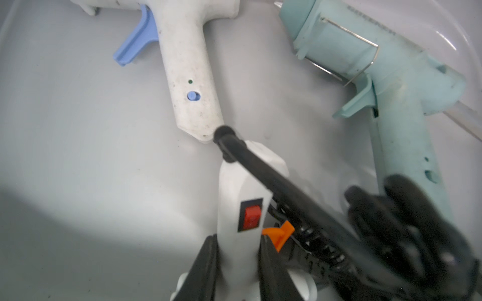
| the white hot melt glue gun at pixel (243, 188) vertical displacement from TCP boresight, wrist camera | 45 millimeters up |
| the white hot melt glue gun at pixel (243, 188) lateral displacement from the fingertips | 2 millimeters right |
